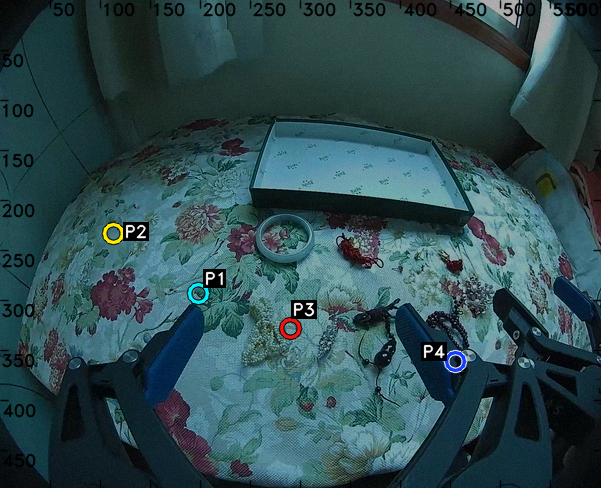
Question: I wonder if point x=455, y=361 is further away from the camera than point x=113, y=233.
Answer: Nope

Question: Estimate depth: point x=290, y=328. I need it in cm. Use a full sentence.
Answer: By my estimate, point x=290, y=328 is 22.0 centimeters from the camera.

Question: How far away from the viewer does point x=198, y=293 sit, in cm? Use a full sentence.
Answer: The camera sees point x=198, y=293 at a depth of 23.7 centimeters.

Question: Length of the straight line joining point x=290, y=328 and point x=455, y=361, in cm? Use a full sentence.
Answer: The distance separating point x=290, y=328 and point x=455, y=361 is roughly 17.6 centimeters.

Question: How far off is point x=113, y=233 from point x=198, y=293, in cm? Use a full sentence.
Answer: The distance of point x=198, y=293 from point x=113, y=233 is about 20.1 centimeters.

